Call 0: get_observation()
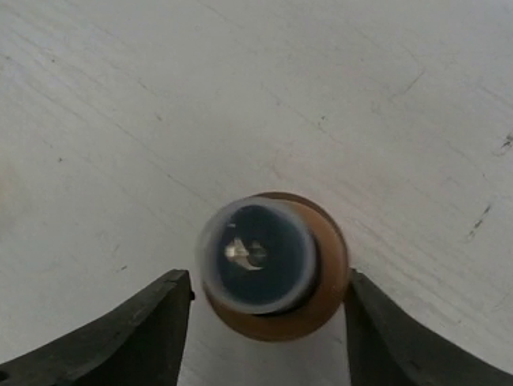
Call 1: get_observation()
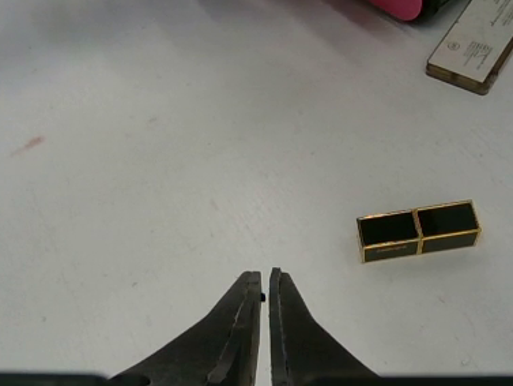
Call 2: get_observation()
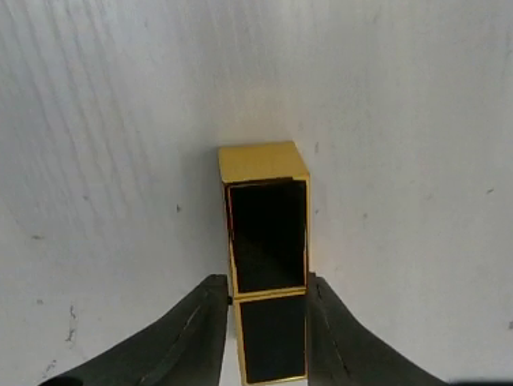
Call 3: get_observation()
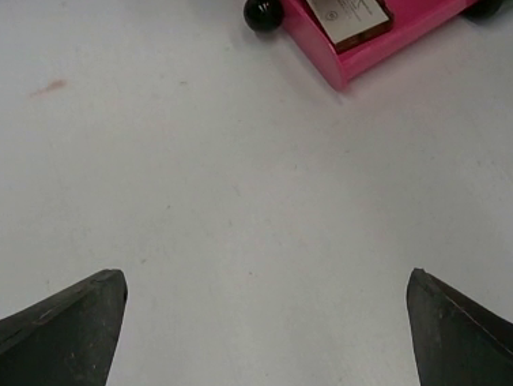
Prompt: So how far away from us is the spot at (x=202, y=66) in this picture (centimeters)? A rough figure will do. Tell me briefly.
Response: 43 centimetres or so.

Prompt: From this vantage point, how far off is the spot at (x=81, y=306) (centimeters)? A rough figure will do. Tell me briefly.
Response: About 12 centimetres from the camera.

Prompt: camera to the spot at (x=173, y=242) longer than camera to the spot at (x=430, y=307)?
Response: Yes

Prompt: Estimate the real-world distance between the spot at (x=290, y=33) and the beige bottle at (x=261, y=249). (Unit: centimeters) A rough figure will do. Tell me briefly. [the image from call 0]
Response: About 13 centimetres.

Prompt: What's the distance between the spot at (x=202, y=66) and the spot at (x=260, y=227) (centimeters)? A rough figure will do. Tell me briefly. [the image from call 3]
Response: It's about 15 centimetres.

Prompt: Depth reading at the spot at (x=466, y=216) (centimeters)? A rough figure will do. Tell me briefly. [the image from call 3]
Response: Somewhere near 34 centimetres.

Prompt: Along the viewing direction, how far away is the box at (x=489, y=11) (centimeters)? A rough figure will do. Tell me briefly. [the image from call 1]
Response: It's roughly 43 centimetres from the lens.

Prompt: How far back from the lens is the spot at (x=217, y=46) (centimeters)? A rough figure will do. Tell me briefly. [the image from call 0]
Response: 19 centimetres from the camera.

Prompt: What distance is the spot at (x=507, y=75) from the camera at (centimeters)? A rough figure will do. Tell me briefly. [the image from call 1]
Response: It's about 40 centimetres away.

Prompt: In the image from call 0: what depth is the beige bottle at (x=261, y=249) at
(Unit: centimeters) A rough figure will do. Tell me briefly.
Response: It's 8 centimetres away.

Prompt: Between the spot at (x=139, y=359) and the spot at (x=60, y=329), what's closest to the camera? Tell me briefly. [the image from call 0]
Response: The spot at (x=139, y=359) is nearer the lens.

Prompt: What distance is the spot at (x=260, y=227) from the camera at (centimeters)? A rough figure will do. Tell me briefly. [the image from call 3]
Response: Roughly 36 centimetres from the viewpoint.

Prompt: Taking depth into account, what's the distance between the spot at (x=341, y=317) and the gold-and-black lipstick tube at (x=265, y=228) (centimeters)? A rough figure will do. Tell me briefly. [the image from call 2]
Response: About 4 centimetres.

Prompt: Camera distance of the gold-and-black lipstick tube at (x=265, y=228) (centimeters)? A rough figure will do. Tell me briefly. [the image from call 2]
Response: 14 centimetres or so.

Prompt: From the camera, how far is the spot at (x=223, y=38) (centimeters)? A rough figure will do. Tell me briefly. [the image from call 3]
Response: That's 44 centimetres.

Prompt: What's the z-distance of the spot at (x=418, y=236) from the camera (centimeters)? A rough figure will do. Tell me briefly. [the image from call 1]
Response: About 32 centimetres.

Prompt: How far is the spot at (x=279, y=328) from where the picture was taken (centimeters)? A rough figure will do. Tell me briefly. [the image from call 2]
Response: 16 centimetres.

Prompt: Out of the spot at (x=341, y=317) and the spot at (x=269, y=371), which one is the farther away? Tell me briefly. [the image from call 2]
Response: The spot at (x=269, y=371), it's more distant.

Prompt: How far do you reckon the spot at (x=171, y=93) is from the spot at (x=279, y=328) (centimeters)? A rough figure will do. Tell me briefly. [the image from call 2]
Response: The distance is about 8 centimetres.

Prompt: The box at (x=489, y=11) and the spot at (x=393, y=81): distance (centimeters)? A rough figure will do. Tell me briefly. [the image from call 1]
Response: That's roughly 10 centimetres.

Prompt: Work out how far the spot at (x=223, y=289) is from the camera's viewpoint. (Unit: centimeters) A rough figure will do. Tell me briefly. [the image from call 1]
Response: Roughly 35 centimetres from the viewpoint.

